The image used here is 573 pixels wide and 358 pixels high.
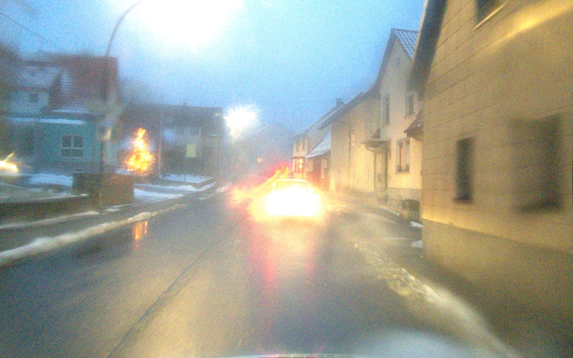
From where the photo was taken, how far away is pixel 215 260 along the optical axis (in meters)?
8.61

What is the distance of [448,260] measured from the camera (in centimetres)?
786

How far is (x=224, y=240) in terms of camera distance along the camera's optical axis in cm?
1130

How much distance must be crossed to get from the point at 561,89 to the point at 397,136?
2142 centimetres

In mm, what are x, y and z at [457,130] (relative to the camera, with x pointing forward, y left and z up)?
(7454, -2566, 669)

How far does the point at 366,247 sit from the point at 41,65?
37132 mm

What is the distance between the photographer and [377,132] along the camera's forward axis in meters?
29.8

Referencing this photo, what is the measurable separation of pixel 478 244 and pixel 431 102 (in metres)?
2.99

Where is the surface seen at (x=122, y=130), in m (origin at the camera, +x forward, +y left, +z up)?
(17.05, 5.96, 1.54)

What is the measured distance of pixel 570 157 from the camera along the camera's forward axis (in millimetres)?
4506

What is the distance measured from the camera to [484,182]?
680cm

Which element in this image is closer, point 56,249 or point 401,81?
point 56,249

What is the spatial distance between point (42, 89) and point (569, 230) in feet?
126

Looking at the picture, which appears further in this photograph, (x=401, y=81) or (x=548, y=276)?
(x=401, y=81)

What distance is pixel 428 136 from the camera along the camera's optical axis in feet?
29.1

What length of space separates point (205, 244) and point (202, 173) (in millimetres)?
47352

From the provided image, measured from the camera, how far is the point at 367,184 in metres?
32.4

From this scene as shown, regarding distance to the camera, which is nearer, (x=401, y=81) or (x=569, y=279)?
(x=569, y=279)

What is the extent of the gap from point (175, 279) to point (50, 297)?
1.70 metres

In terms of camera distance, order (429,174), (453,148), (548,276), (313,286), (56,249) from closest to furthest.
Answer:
(548,276)
(313,286)
(453,148)
(429,174)
(56,249)

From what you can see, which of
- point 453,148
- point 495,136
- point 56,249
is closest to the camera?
point 495,136

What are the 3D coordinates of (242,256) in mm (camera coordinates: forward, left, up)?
(9536, 957, -1510)

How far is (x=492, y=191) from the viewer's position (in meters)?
6.31
